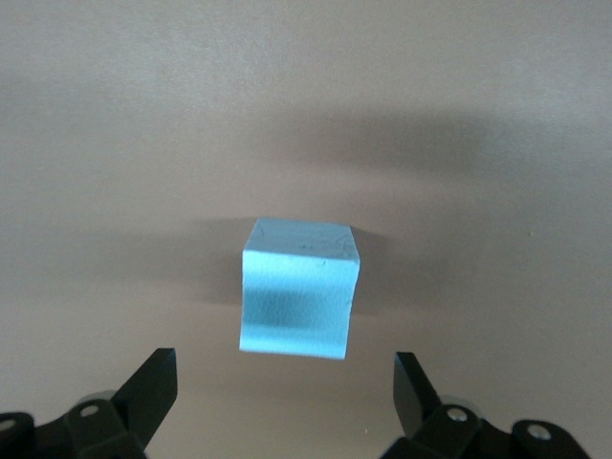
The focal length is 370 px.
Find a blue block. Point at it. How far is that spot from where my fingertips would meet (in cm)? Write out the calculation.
Where the fingertips would meet: pixel (285, 373), depth ≈ 16.4 cm
Blue block: pixel (297, 292), depth ≈ 18.4 cm
Forward = object depth - fingertip depth = 18.4 - 16.4 = 2.0 cm
Right of the fingertips ≈ 0.5 cm
Down from the fingertips ≈ -3.3 cm
Straight-line distance = √(forward² + right² + down²) = √(2.0² + 0.5² + (-3.3)²) = 3.9 cm
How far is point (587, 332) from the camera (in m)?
0.262
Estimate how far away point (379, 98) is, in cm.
21.3
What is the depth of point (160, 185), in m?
0.230
